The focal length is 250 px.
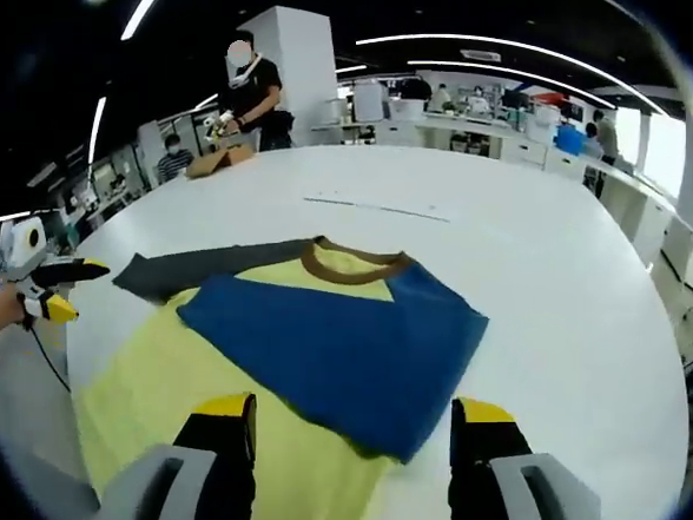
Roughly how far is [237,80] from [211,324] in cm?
154.3

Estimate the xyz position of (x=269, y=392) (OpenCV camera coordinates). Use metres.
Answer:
(-0.062, 0.104, 0.172)

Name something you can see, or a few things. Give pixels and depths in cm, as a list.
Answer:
- box (219, 159): 104.9 cm
- thin strip (375, 208): 42.2 cm
- garment (314, 356): 19.2 cm
- white worktop (526, 250): 28.4 cm

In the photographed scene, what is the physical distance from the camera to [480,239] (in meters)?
0.312

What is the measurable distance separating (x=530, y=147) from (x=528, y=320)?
2096 mm

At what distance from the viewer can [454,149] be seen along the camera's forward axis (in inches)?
150.47

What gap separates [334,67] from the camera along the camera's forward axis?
267.1 cm

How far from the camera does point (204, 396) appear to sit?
169 millimetres

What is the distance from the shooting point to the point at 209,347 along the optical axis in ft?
0.700

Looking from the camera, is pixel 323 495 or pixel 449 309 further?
pixel 449 309

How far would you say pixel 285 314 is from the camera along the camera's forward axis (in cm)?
23.6

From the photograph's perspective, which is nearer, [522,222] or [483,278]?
[483,278]

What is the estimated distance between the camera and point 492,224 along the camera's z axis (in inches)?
13.60

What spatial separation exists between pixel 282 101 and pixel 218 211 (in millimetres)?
2388

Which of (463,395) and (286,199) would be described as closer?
(463,395)

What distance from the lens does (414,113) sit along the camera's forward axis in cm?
200.8

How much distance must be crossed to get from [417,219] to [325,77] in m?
3.251

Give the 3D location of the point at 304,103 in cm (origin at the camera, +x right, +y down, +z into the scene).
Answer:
(-48.1, -183.4, 246.5)
